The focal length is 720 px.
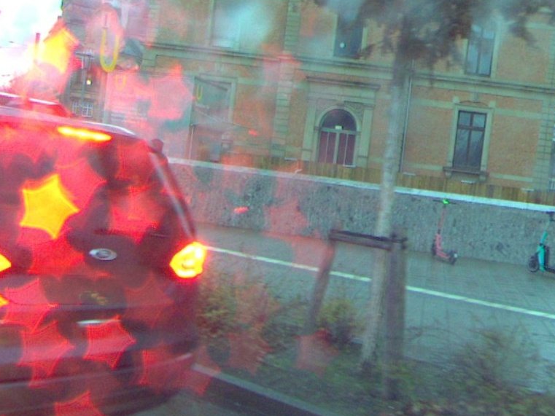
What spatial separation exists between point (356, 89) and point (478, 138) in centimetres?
866

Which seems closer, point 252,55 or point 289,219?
point 289,219

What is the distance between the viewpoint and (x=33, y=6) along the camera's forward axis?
11.2m

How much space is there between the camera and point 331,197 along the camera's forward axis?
646 inches

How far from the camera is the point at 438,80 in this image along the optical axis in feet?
20.0

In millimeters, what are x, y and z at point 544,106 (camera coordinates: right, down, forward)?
(12386, -4584, 31967)

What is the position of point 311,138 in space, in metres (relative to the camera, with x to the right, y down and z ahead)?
(1.63, -3.12, 33.64)

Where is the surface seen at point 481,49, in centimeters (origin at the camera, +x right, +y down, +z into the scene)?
(172, -129, 588)

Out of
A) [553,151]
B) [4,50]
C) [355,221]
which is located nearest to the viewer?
[4,50]

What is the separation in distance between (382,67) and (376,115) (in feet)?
6.93

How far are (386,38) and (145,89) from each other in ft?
72.1

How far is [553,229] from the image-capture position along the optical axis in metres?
14.7

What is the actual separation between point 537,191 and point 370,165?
799 cm

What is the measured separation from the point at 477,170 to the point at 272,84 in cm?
1054

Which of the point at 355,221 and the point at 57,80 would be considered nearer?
the point at 57,80

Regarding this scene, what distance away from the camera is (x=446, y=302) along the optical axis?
9360 mm

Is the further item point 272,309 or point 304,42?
point 304,42

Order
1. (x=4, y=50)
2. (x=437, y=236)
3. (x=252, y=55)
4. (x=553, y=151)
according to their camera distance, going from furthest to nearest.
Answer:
(x=252, y=55)
(x=553, y=151)
(x=437, y=236)
(x=4, y=50)

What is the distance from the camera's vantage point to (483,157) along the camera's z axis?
32749mm

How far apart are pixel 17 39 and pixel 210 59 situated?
24.6 m

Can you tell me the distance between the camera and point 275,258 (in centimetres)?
1256

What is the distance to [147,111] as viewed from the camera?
26737 millimetres

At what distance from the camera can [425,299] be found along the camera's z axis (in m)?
9.51
